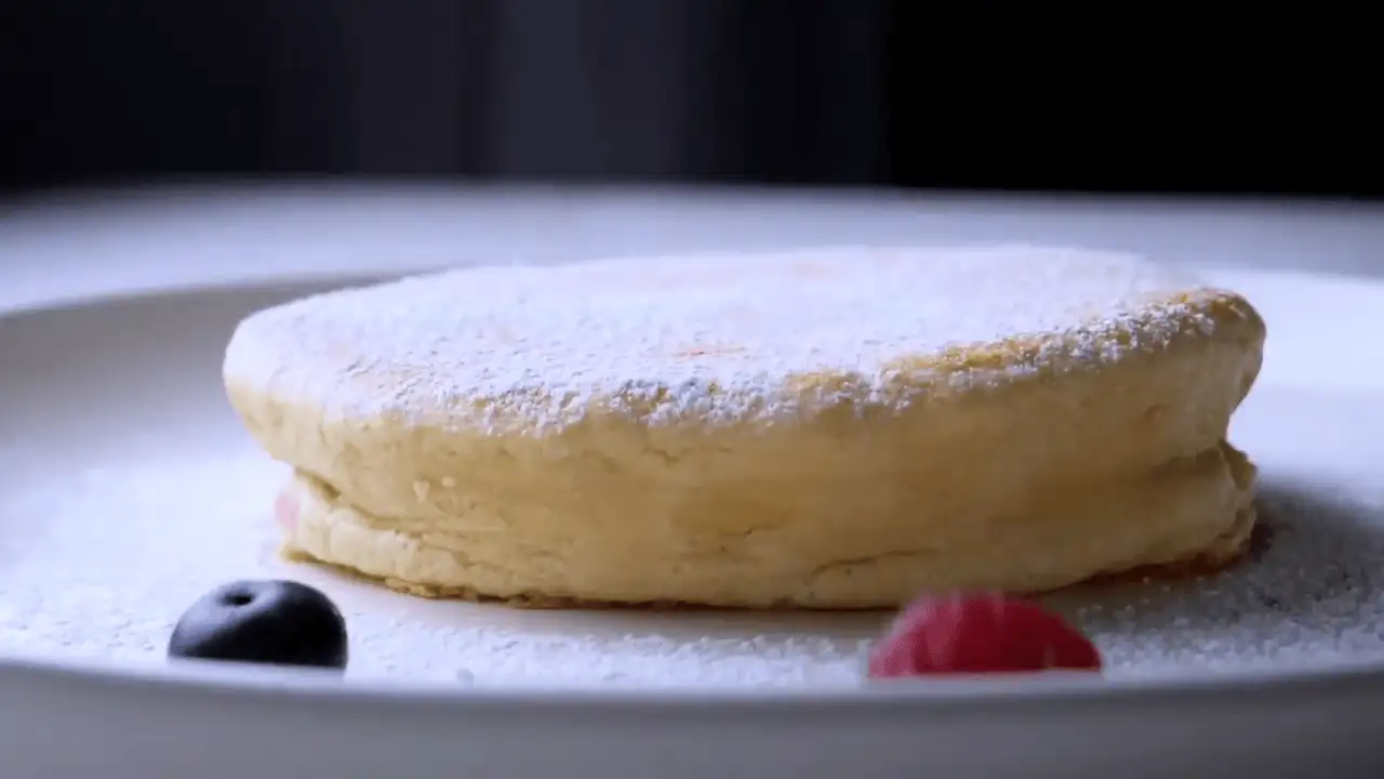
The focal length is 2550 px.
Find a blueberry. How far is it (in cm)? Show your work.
Position in the image: (263, 625)
Opposite edges: (177, 624), (345, 628)
Span in the image = √((345 − 177)² + (628 − 624)²) = 168 px
Actual span ≈ 1.5 cm
Depth = focal length × actual span / span in the image = 2550 × 1.5 / 168 = 22.8 cm
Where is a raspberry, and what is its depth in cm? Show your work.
Position in the image: (980, 639)
Opposite edges: (873, 650), (1088, 639)
Span in the image = √((1088 − 873)² + (650 − 639)²) = 215 px
Actual span ≈ 1.8 cm
Depth = focal length × actual span / span in the image = 2550 × 1.8 / 215 = 21.3 cm
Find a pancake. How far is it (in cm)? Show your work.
Position in the image: (756, 422)
Opposite edges: (250, 430), (1237, 405)
Span in the image = √((1237 − 250)² + (430 − 405)²) = 987 px
Actual span ≈ 10.0 cm
Depth = focal length × actual span / span in the image = 2550 × 10.0 / 987 = 25.8 cm
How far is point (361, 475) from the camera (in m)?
0.264
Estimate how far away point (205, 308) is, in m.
0.363
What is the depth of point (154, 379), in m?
0.347
